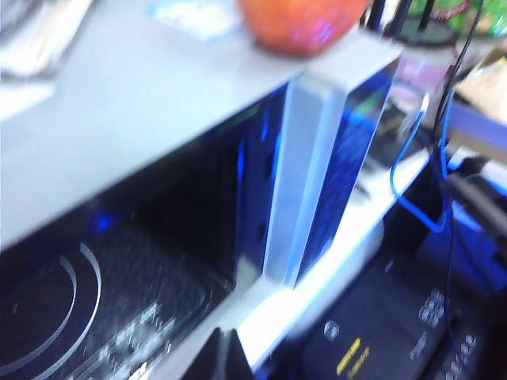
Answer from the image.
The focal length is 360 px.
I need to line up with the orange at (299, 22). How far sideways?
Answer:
0.028 metres right
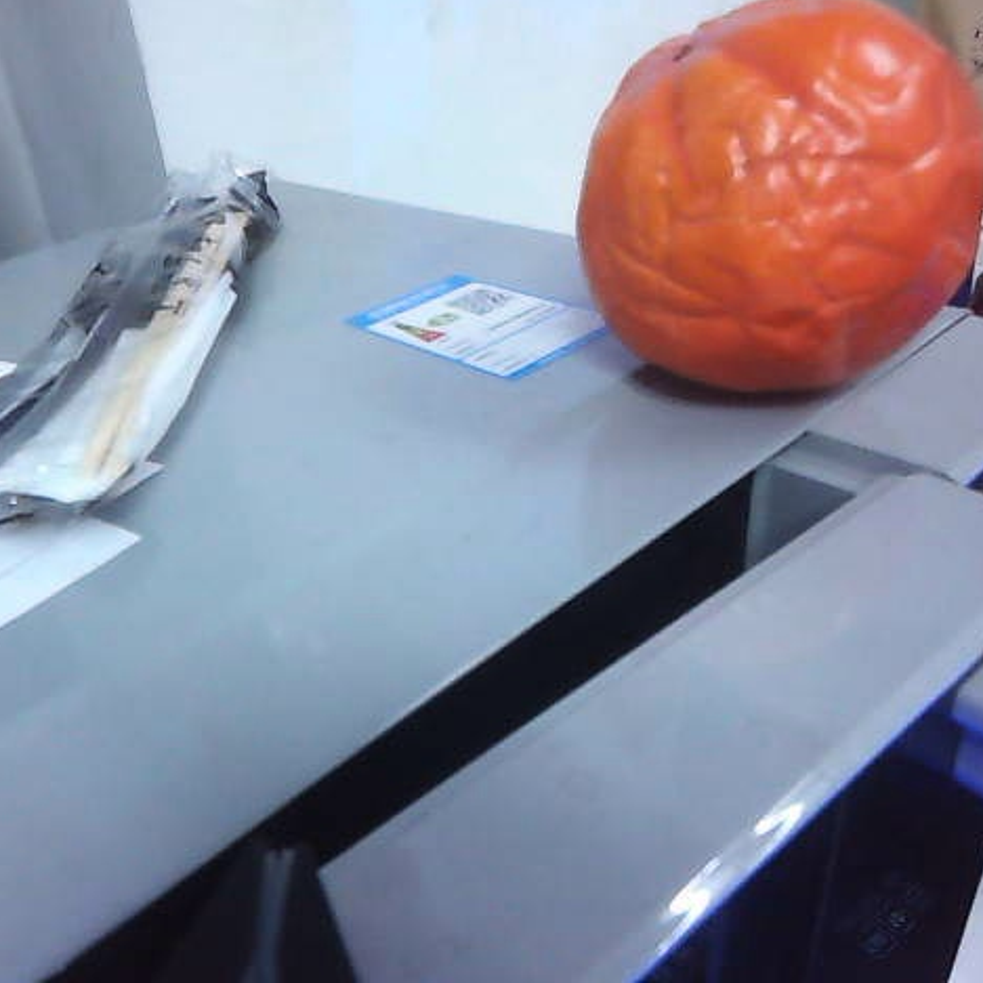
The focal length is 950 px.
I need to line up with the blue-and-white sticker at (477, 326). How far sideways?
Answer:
0.036 metres right
